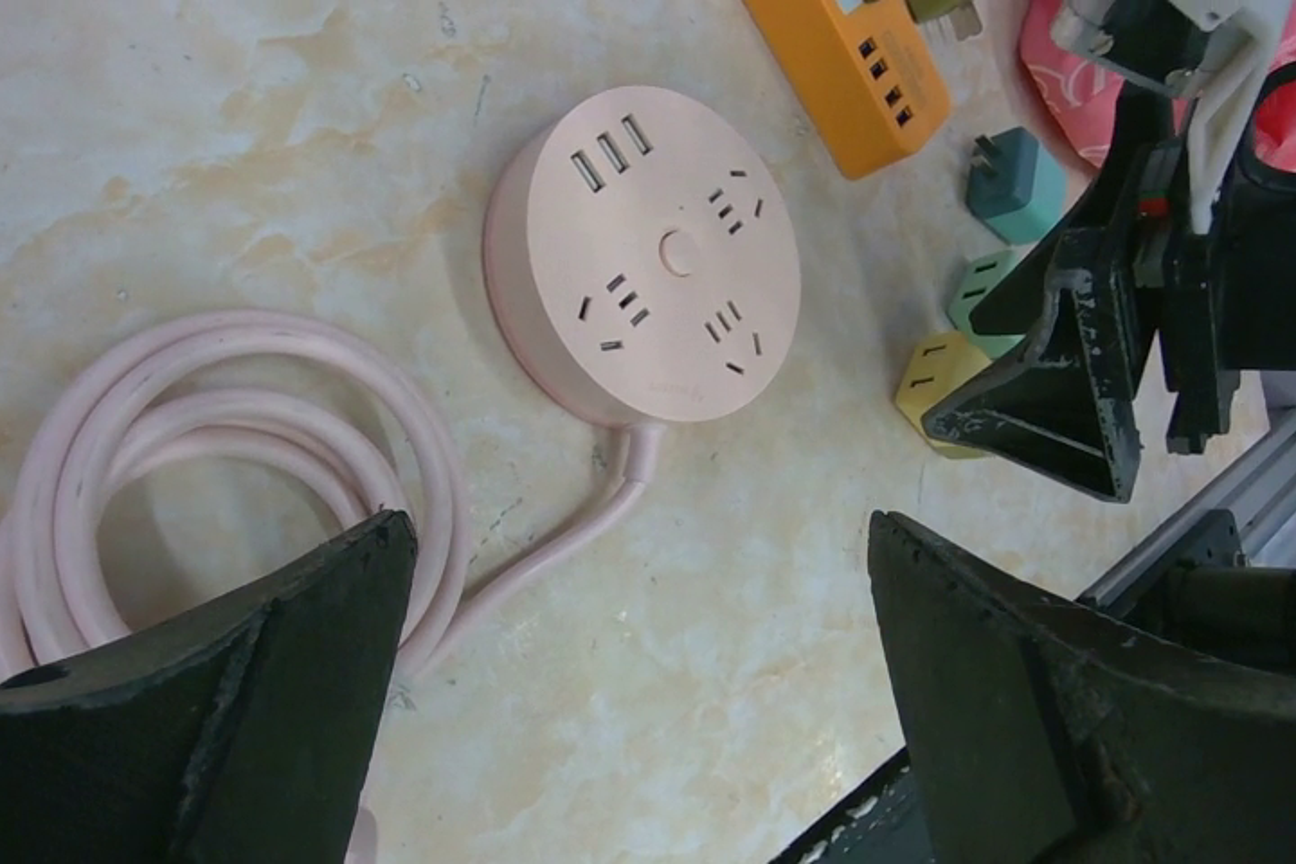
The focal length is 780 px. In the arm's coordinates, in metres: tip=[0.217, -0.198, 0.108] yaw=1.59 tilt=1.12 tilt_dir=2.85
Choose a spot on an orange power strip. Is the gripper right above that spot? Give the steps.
Orange power strip: pixel (846, 44)
Spot straight below the gripper: (473, 540)
Offset right in the picture ≈ 0.134 m
Offset up in the picture ≈ 0.191 m
Picture right, in the arm's axes = (cos(yaw), sin(yaw)) = (cos(1.59), sin(1.59)) = (-0.019, 1.000)
Picture up, in the arm's axes = (-sin(yaw), cos(yaw)) = (-1.000, -0.019)
Move = offset right * picture right + offset up * picture up = 0.134 * (-0.019, 1.000) + 0.191 * (-1.000, -0.019) = (-0.194, 0.130) m
New position = tip + move = (0.217, -0.198) + (-0.194, 0.130) = (0.023, -0.068) m
Distance to move = sqrt((-0.194)^2 + 0.130^2) = 0.234 m
Lined up (within 0.02 m)? 0.234 >= 0.02, so no
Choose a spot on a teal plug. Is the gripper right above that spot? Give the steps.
Teal plug: pixel (1016, 184)
Spot straight below the gripper: (473, 540)
Offset right in the picture ≈ 0.258 m
Offset up in the picture ≈ 0.171 m
Picture right, in the arm's axes = (cos(yaw), sin(yaw)) = (cos(1.59), sin(1.59)) = (-0.019, 1.000)
Picture up, in the arm's axes = (-sin(yaw), cos(yaw)) = (-1.000, -0.019)
Move = offset right * picture right + offset up * picture up = 0.258 * (-0.019, 1.000) + 0.171 * (-1.000, -0.019) = (-0.176, 0.255) m
New position = tip + move = (0.217, -0.198) + (-0.176, 0.255) = (0.041, 0.057) m
Distance to move = sqrt((-0.176)^2 + 0.255^2) = 0.310 m
Lined up (within 0.02 m)? 0.310 >= 0.02, so no
